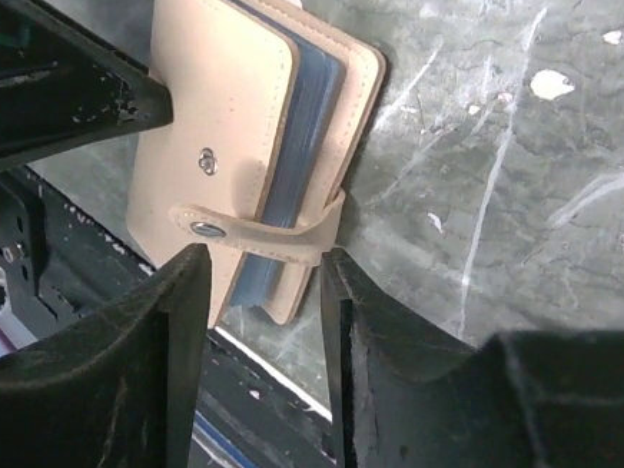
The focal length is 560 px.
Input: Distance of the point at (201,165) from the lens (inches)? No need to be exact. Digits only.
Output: 7
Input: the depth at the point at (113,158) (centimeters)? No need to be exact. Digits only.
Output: 25
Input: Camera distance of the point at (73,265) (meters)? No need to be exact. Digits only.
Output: 0.31
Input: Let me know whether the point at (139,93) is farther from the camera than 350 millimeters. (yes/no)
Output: No
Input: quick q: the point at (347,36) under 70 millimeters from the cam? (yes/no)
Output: No
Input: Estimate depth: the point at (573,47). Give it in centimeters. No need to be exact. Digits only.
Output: 12
